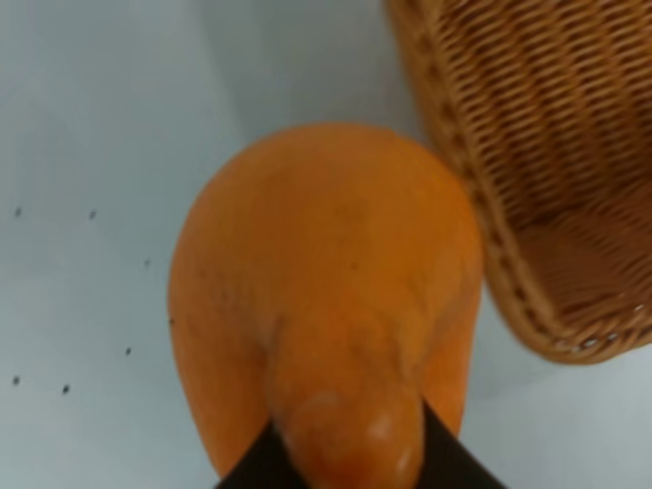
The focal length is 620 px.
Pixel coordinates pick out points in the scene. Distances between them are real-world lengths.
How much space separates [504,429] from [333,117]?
182 millimetres

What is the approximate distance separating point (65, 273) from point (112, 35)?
0.112 m

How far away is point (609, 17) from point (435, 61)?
0.136 meters

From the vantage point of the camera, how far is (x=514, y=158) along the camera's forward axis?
0.307 m

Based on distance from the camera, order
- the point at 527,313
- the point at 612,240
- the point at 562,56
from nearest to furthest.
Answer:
the point at 527,313 < the point at 612,240 < the point at 562,56

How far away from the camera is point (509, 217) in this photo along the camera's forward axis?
30.9cm

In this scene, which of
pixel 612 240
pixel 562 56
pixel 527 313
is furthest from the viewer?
pixel 562 56

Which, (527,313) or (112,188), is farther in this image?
(112,188)

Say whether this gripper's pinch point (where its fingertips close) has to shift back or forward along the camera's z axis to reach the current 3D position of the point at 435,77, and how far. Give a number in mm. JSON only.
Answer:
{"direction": "forward", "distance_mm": 103}

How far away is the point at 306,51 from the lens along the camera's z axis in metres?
0.296

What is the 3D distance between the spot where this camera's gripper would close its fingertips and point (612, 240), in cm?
19.9

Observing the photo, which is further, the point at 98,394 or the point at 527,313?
the point at 98,394

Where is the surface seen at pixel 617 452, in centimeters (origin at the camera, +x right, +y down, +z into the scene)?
(15.1, 10.9, 33.0)

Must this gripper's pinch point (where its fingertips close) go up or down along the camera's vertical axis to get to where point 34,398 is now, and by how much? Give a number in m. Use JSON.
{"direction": "down", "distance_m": 0.041}

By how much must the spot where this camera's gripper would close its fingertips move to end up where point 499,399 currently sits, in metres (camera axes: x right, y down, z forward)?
(0.083, 0.049, 0.197)

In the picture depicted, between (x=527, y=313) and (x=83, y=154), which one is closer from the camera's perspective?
(x=527, y=313)

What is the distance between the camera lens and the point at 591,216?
30.1cm

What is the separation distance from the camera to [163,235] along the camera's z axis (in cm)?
29.5

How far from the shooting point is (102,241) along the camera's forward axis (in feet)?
0.959

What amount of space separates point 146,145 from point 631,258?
0.724 ft

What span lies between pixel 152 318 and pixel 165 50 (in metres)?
0.126

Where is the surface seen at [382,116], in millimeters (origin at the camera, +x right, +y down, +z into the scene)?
(24, -64, 302)

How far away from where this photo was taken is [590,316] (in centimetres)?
22.9

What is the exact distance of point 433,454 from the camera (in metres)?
0.086

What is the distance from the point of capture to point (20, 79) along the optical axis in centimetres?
28.3

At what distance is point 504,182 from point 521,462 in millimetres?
144

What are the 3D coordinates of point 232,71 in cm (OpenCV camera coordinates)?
(-4.7, -8.3, 29.3)
